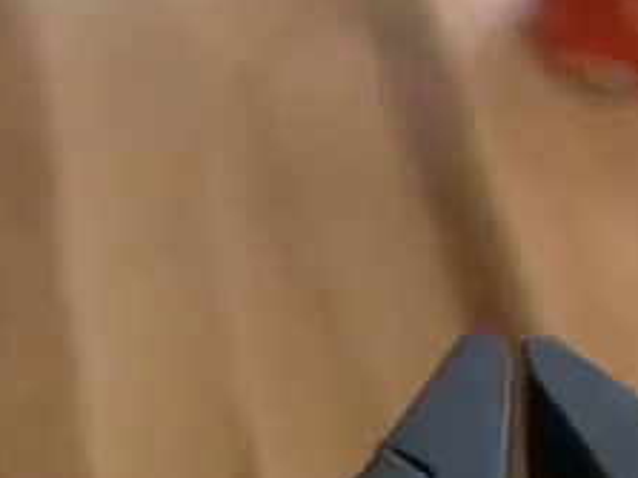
The surface at column 153, row 181 lies at roughly 11.6 inches from the camera.
Along the camera's viewing axis, the surface at column 556, row 41 is 12.0 inches out.
Out of the surface at column 625, row 267 and the surface at column 527, row 427, the one further from the camera is the surface at column 625, row 267.
The distance between the lens and the surface at column 50, row 147 is 11.3 inches.
From the lens, the surface at column 319, row 293 is about 11.7 inches away.
The surface at column 519, row 75 lies at roughly 12.3 inches from the camera.
